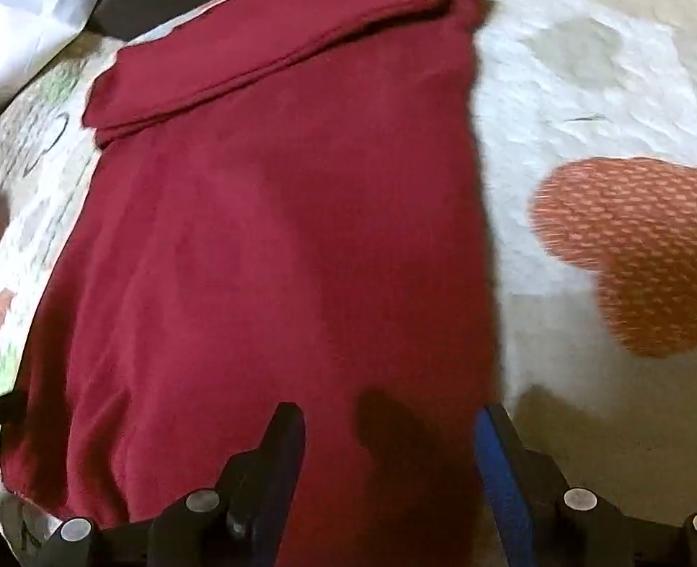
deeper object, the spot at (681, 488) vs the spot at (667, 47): The spot at (667, 47)
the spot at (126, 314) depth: 9.4 in
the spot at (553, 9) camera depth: 8.5 in
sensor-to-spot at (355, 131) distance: 8.4 in
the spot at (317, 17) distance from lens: 10.7 in
